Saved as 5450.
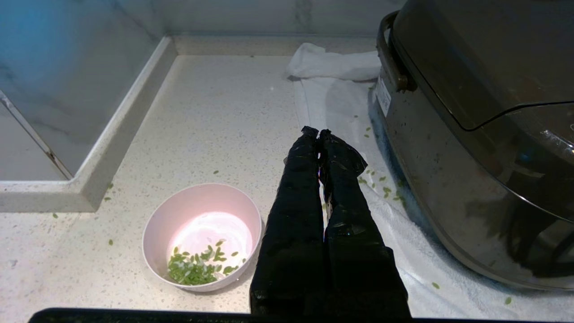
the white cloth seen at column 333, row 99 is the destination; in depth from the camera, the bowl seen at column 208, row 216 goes farther
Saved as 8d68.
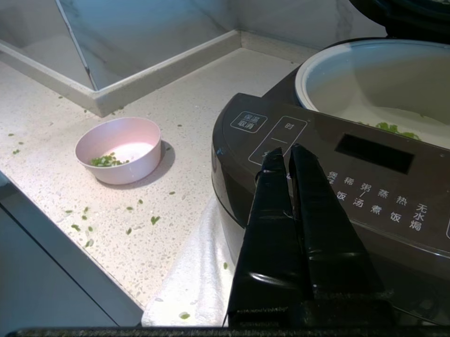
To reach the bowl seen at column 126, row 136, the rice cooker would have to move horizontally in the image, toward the left.
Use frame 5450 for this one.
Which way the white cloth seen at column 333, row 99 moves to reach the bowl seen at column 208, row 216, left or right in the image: left.
